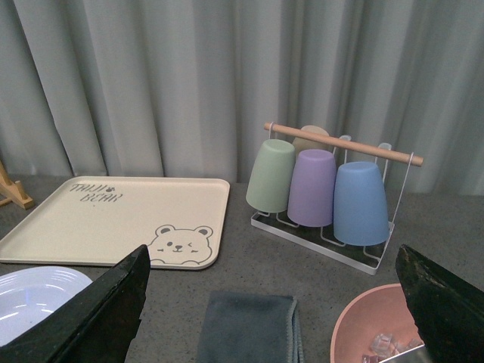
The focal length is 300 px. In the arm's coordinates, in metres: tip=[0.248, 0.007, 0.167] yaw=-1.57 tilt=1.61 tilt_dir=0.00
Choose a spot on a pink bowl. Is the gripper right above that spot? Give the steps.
Pink bowl: pixel (378, 326)
Where the gripper would land: below the picture
Gap right in the picture ≈ 0.132 m
Gap up in the picture ≈ 0.136 m
Picture right, in the arm's axes = (cos(yaw), sin(yaw)) = (cos(-1.57), sin(-1.57)) = (0.001, -1.000)
Picture up, in the arm's axes = (-sin(yaw), cos(yaw)) = (1.000, 0.001)
Move = gap right × picture right + gap up × picture up = 0.132 × (0.001, -1.000) + 0.136 × (1.000, 0.001) = (0.136, -0.132) m
New position = tip + move = (0.248, 0.007) + (0.136, -0.132) = (0.384, -0.125) m
Length of the move = √(0.136² + (-0.132)²) = 0.190 m
Lined up (within 0.02 m)? 0.190 ≥ 0.02, so no
